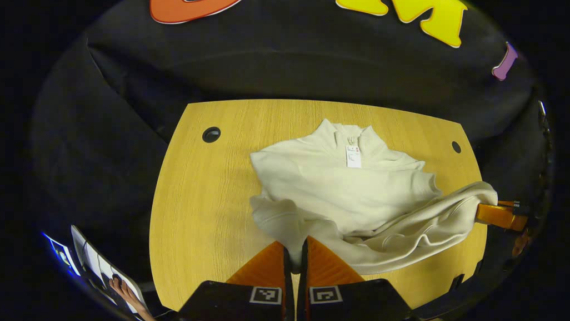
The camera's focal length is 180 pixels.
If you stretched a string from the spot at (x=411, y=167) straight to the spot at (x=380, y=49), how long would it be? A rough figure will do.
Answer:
30 cm.
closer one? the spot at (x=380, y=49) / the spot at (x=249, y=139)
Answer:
The spot at (x=380, y=49).
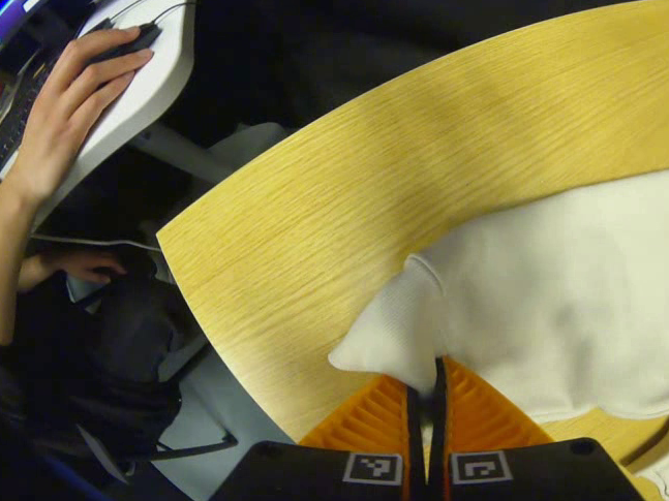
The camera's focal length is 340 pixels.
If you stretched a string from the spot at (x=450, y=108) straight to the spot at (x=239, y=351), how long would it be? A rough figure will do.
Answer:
18 cm.
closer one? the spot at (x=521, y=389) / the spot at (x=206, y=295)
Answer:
The spot at (x=521, y=389).
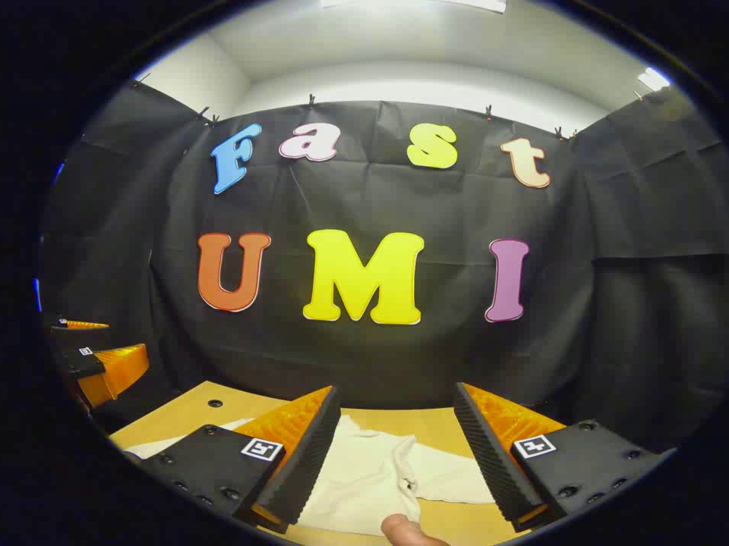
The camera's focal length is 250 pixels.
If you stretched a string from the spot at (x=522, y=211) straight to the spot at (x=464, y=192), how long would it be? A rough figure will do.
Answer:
23 cm.
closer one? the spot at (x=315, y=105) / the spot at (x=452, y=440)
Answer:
The spot at (x=452, y=440).
